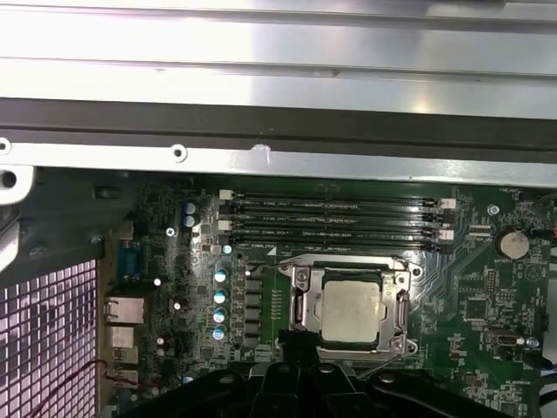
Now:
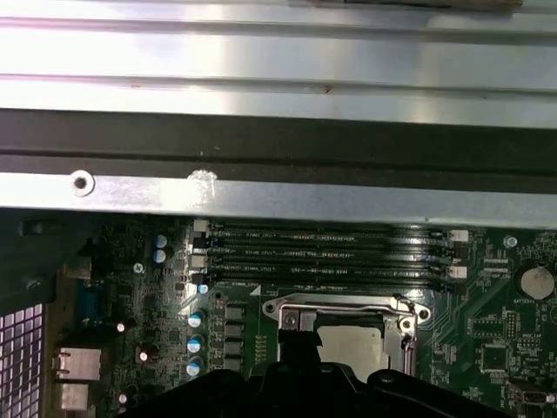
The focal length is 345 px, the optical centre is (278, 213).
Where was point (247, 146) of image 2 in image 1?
[291, 128]
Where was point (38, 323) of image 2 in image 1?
[93, 275]
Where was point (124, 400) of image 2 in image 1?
[161, 342]
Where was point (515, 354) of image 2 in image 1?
[493, 306]
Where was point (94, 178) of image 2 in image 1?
[186, 149]
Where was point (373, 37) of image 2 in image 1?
[377, 24]
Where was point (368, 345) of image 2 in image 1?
[368, 297]
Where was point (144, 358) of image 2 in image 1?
[177, 307]
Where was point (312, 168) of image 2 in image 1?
[334, 143]
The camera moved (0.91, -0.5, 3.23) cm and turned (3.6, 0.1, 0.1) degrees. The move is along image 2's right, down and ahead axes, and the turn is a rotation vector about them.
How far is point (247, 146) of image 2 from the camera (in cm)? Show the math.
In image 1: (291, 128)
Lens distortion: small
With the camera's turn undone = (291, 128) rotated by (-3.6, -0.1, -0.1) degrees = (290, 151)
Shift in x = 290 − 247 = 43 px
Pixels from centre = 290 − 278 = 12 px
Depth = (focal length × move right − pixels from centre × move ahead) / shift = (345 × 0.91 − 12 × 3.23) / 43 = (313.95 − 38.76) / 43 = 275.19 / 43 = 6.4 cm
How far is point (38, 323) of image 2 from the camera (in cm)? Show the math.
In image 1: (93, 275)
Lens distortion: small
With the camera's turn undone = (93, 275) rotated by (-3.6, -0.1, -0.1) degrees = (90, 298)
Shift in x = 90 − 38 = 52 px
Pixels from centre = 90 − 278 = -188 px
Depth = (focal length × move right − pixels from centre × move ahead) / shift = (345 × 0.91 − (-188) × 3.23) / 52 = (313.95 − (-607.24)) / 52 = 921.19 / 52 = 17.7 cm
